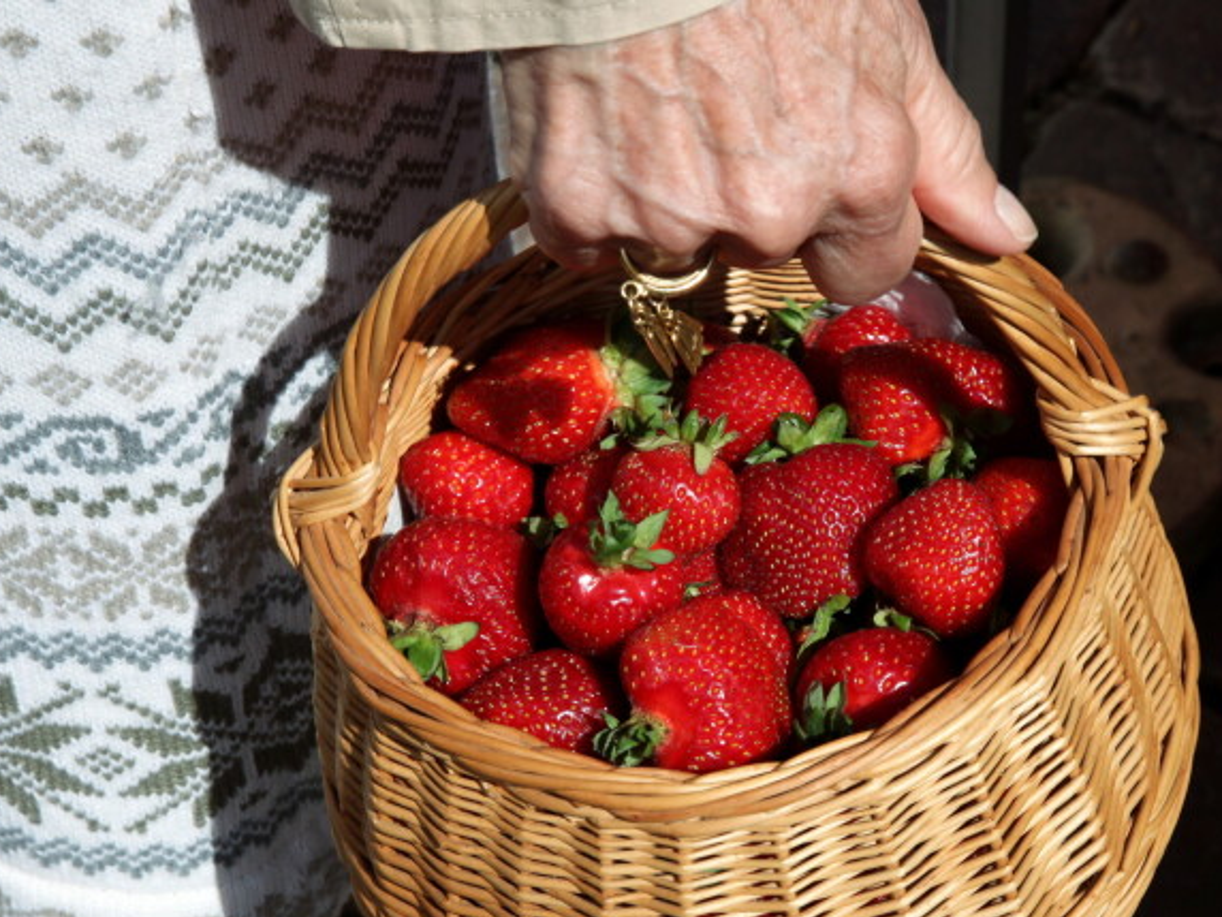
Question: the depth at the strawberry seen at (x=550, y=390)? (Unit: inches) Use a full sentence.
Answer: In camera coordinates, the strawberry seen at (x=550, y=390) has a depth of 22.3 in.

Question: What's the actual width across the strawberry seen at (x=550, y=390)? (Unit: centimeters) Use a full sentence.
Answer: To fit around the strawberry seen at (x=550, y=390), the fingers should spread 3.2 cm.

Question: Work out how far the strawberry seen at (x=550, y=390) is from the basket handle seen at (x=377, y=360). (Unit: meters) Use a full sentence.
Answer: Going straight from the strawberry seen at (x=550, y=390) to the basket handle seen at (x=377, y=360) covers 0.069 m.

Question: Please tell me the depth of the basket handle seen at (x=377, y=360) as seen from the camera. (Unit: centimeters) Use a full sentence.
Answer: The basket handle seen at (x=377, y=360) has a depth from the camera of 50.7 cm.

